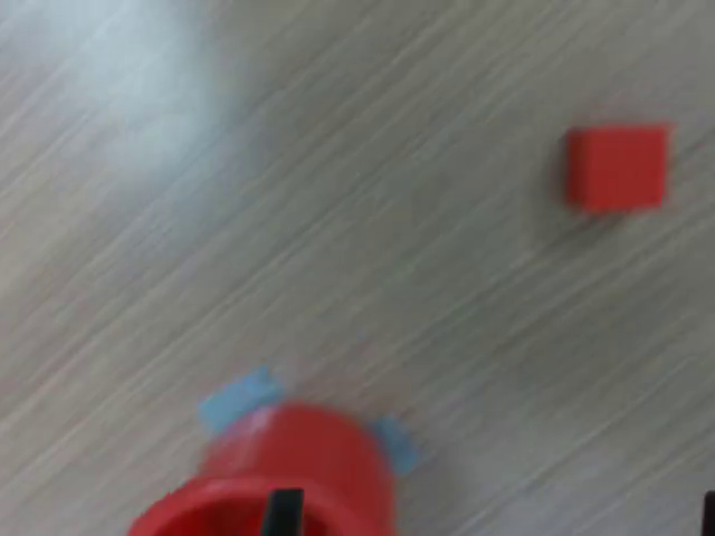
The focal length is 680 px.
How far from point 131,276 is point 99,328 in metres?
0.025

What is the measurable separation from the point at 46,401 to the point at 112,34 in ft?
0.477

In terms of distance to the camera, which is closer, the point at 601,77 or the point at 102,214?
the point at 601,77

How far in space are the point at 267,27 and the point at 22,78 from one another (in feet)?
0.301

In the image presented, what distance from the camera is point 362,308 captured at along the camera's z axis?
0.261 meters

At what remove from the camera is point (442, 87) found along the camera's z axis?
0.242 metres

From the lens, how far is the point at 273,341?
266 mm

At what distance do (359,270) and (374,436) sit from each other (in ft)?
0.221

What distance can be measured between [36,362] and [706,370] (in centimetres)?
25.8

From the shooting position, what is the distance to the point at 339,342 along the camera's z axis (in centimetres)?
26.4

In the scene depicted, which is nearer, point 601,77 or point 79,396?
point 601,77

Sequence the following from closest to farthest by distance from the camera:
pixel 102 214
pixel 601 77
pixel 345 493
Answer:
pixel 345 493, pixel 601 77, pixel 102 214

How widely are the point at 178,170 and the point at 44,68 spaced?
59 millimetres

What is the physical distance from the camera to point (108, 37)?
0.246 m

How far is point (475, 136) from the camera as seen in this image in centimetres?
24.5

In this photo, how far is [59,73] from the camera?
0.818 ft

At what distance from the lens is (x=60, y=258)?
0.264 m

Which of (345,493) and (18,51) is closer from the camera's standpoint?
(345,493)

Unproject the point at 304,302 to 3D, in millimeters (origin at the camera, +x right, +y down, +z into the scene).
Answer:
(-20, 12, 262)

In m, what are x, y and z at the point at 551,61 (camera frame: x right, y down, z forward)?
(0.067, -0.072, 0.238)

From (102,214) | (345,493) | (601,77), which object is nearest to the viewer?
(345,493)

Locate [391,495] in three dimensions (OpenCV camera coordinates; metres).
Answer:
(0.013, 0.085, 0.258)

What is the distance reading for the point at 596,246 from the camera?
9.87 inches
